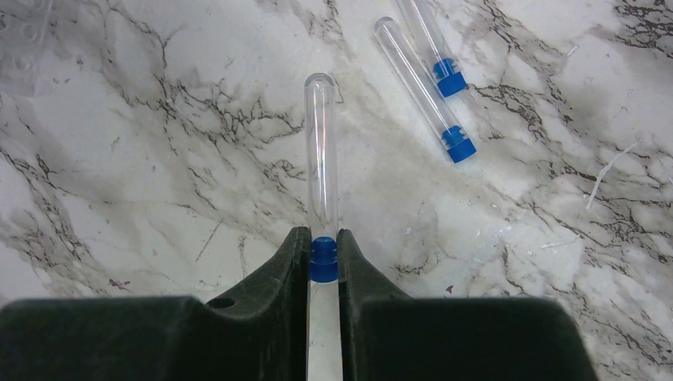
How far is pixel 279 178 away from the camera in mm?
197

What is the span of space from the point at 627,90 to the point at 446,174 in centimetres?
9.7

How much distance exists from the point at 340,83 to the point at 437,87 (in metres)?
0.051

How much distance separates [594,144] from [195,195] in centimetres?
21.8

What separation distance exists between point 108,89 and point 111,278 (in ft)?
0.383

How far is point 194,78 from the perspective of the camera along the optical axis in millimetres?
200

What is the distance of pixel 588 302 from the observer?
0.180 m

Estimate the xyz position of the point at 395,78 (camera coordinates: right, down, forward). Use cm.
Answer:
(3.2, -6.0, 18.6)

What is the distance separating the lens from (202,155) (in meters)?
0.203

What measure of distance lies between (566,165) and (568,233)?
36mm

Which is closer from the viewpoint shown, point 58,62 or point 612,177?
point 612,177

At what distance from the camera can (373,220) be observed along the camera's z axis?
19.2cm

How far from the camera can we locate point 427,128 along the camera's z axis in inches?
7.30

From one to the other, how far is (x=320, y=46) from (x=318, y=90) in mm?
25

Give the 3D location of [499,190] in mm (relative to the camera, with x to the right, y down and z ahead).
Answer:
(86, 0, 182)

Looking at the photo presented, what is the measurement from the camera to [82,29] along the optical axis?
20.8 centimetres

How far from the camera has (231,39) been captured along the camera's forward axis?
0.644ft

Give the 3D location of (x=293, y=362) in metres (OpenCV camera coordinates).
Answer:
(-0.009, 0.037, 0.074)

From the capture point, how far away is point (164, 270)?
0.689 ft

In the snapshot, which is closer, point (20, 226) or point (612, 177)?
point (612, 177)
